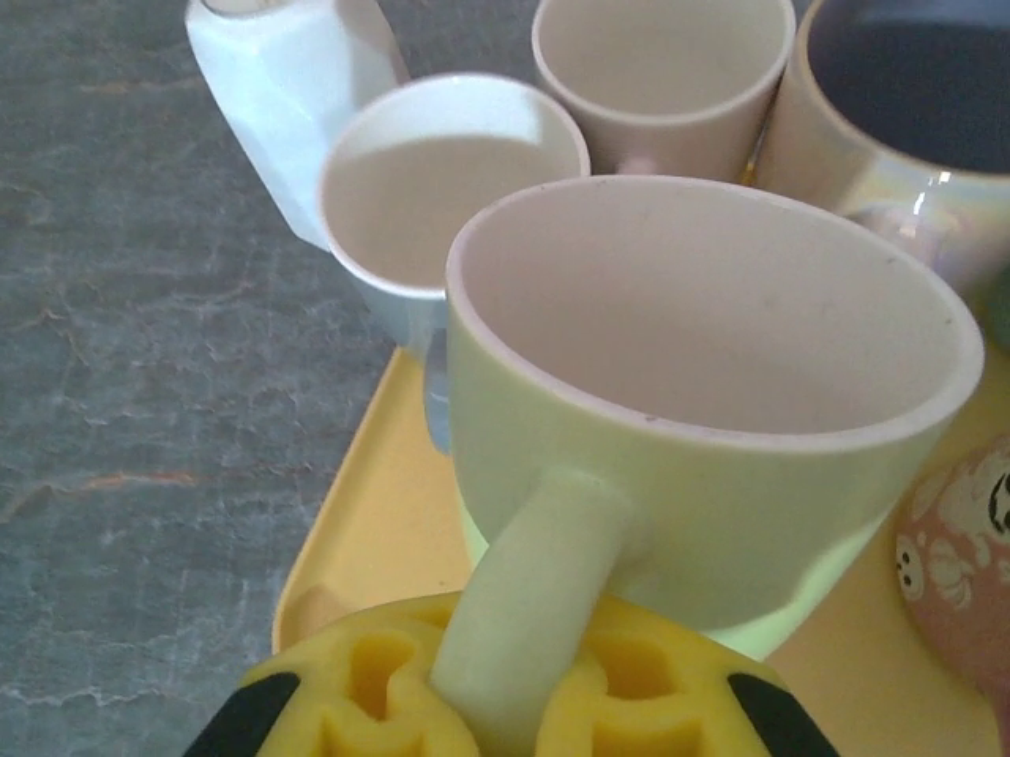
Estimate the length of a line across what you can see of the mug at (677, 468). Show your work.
Real span ~ 6.6 cm
Edges: (454, 460), (911, 477)
Span in the image = sqrt((911 - 454)**2 + (477 - 460)**2) = 457 px
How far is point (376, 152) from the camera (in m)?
0.196
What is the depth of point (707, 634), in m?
0.090
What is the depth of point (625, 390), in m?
0.142
